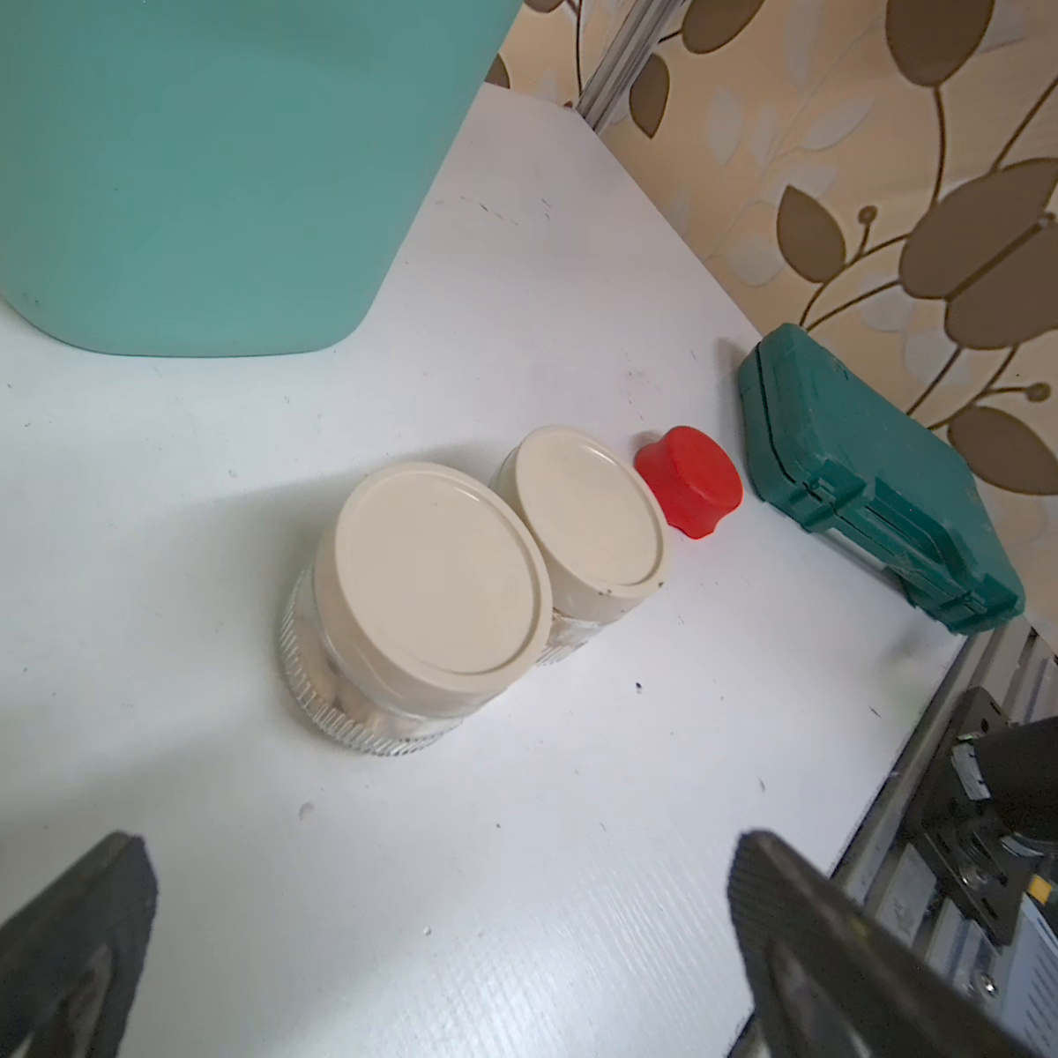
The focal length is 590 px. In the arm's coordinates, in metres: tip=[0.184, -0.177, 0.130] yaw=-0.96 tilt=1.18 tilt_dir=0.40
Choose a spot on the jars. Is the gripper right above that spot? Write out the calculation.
Jars: pixel (433, 577)
Going straight down, the gripper lands at: (261, 935)
Error right in the picture ≈ 0.021 m
Error up in the picture ≈ 0.086 m
Picture right, in the arm's axes = (cos(yaw), sin(yaw)) = (cos(-0.96), sin(-0.96)) = (0.574, -0.819)
Picture up, in the arm's axes = (-sin(yaw), cos(yaw)) = (0.819, 0.574)
Move = error right · picture right + error up · picture up = 0.021 · (0.574, -0.819) + 0.086 · (0.819, 0.574) = (0.082, 0.032) m
Target = tip + move = (0.184, -0.177) + (0.082, 0.032) = (0.266, -0.145) m
Length of the move = √(0.082² + 0.032²) = 0.088 m
Lined up (within 0.02 m)? 0.088 ≥ 0.02, so no
